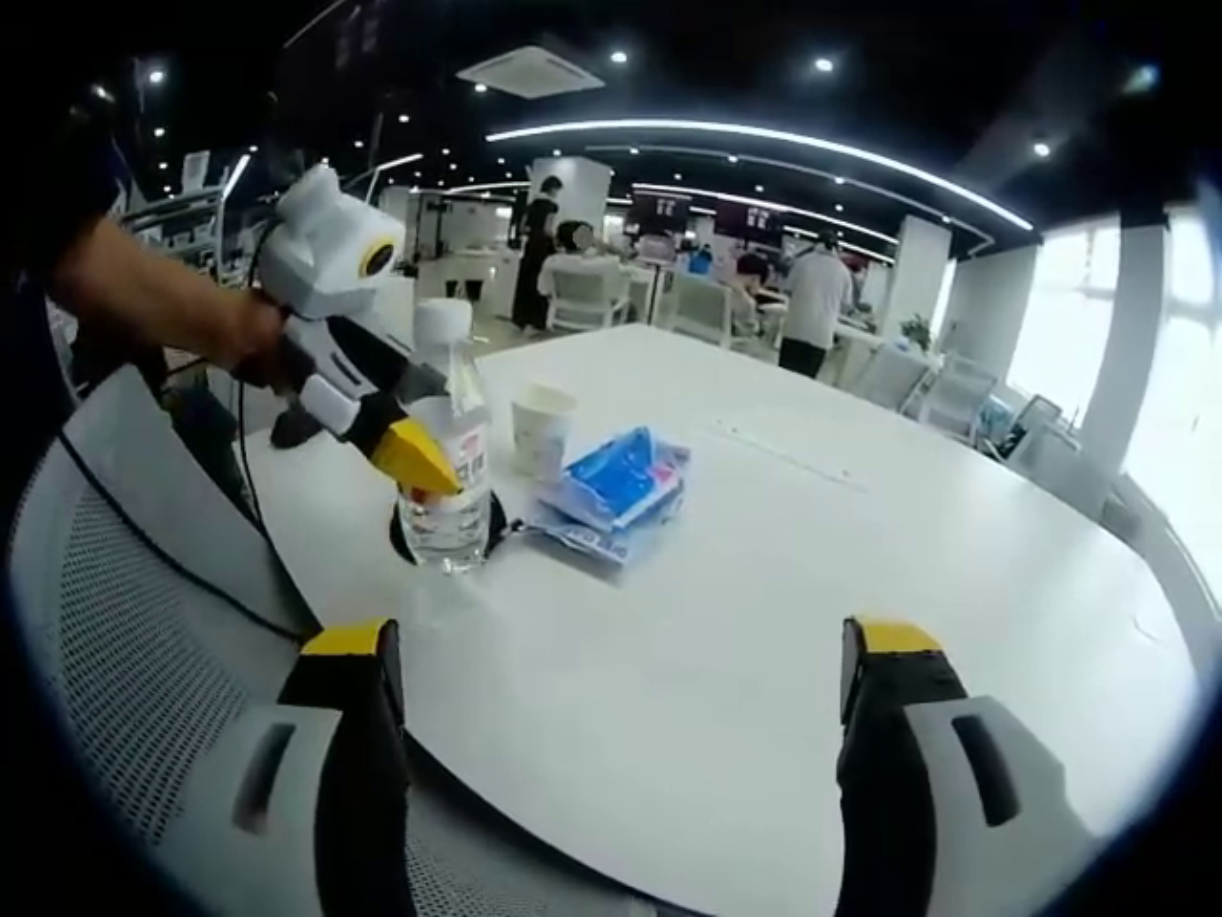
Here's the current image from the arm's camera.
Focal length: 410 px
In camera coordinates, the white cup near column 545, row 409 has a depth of 43.5 centimetres.
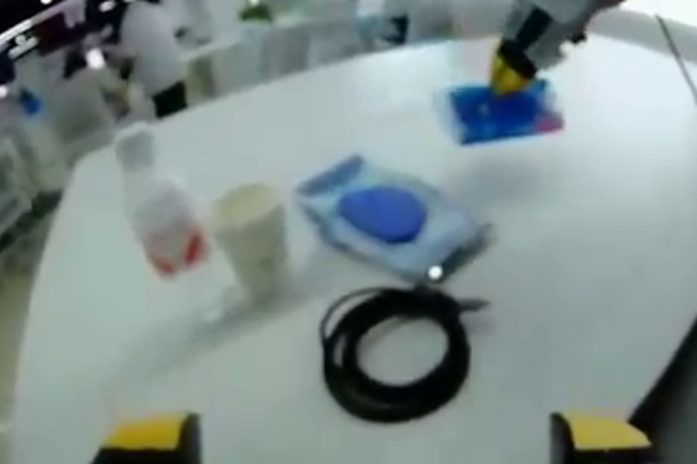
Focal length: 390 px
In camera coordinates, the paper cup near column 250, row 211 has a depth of 30.1 centimetres.
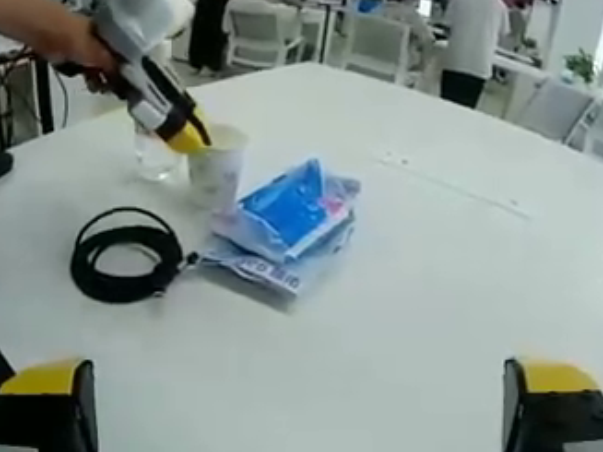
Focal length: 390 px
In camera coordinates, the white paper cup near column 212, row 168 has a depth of 41.9 centimetres.
